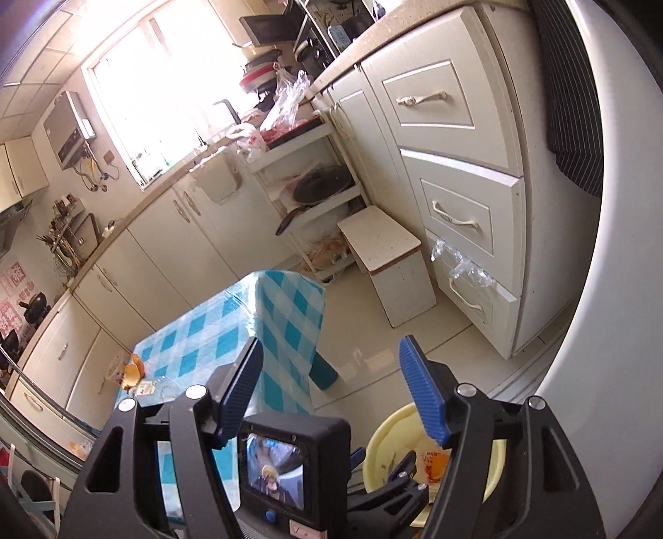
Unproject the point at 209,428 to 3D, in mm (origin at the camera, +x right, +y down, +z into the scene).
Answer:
(-39, 49, 65)

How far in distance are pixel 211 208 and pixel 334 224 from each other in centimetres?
58.9

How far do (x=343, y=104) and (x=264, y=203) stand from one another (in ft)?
2.088

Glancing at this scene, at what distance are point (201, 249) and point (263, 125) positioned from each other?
2.256ft

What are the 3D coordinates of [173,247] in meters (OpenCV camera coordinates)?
(-0.818, -0.157, 1.134)

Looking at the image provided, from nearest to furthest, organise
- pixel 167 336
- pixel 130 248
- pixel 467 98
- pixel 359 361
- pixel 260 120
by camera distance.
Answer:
pixel 467 98, pixel 167 336, pixel 359 361, pixel 260 120, pixel 130 248

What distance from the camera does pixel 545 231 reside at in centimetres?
28.3

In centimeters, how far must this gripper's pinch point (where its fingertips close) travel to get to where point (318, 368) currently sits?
62.2

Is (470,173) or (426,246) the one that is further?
(426,246)

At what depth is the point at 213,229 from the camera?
1.141m

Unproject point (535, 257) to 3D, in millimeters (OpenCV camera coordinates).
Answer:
(321, -32, 307)

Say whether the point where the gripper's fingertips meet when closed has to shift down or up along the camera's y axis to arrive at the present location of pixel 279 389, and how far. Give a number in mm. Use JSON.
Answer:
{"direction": "down", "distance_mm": 143}

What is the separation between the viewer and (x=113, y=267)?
1071mm

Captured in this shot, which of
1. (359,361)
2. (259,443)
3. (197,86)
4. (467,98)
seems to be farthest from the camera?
(197,86)

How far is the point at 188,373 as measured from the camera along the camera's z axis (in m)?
0.402

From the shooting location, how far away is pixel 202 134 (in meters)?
1.312

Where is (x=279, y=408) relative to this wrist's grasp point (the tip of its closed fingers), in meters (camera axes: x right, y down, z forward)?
(-0.080, 0.160, 0.213)

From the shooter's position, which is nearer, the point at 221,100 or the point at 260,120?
the point at 260,120

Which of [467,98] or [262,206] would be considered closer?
[467,98]

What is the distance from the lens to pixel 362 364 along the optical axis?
2.507 ft

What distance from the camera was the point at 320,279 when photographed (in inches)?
44.14

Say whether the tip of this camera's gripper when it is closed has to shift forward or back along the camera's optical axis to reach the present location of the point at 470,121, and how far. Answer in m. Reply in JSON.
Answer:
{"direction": "forward", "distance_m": 0.123}

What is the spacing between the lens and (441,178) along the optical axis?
16.21 inches

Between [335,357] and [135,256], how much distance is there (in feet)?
3.880

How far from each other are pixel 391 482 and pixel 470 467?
0.157 m

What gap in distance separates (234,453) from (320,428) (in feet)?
0.678

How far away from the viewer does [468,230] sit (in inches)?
16.42
